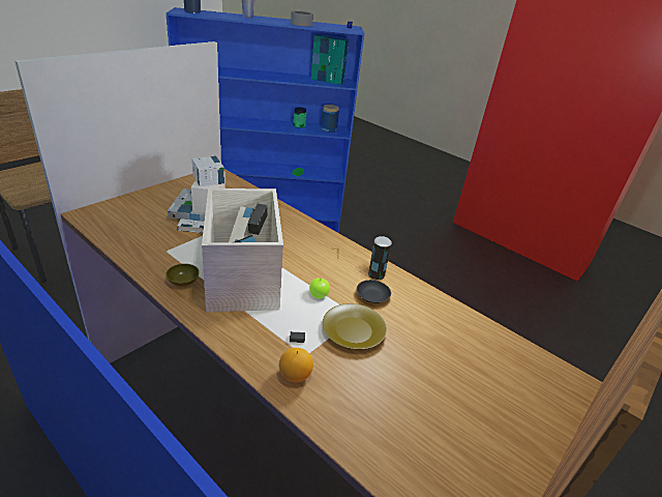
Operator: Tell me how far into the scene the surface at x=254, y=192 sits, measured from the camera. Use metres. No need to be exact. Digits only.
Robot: 1.4
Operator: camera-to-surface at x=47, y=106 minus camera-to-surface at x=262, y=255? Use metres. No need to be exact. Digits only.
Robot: 0.2
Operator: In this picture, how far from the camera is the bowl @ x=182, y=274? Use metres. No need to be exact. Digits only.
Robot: 1.4
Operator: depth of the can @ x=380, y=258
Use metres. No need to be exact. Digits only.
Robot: 1.4
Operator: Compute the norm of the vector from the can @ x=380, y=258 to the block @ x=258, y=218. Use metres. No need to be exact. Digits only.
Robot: 0.4
